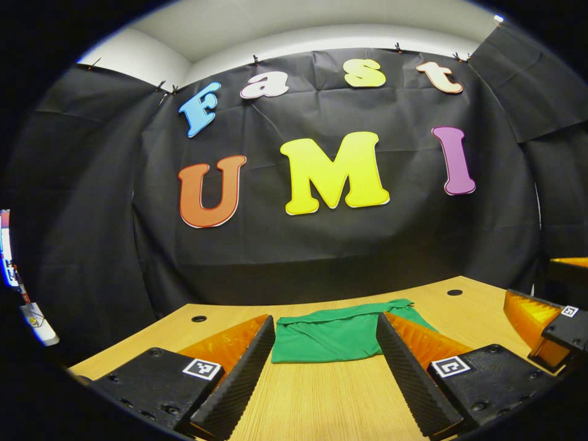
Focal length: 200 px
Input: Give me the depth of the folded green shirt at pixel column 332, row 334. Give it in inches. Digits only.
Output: 14.5
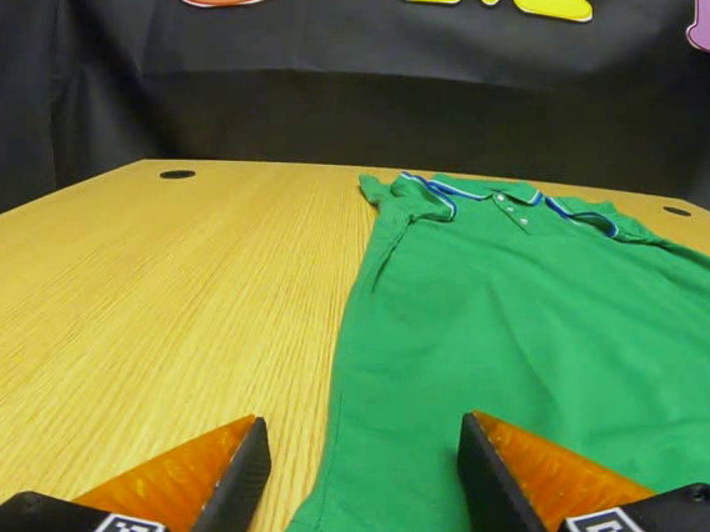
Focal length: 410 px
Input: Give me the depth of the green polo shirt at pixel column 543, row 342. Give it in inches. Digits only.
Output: 8.1
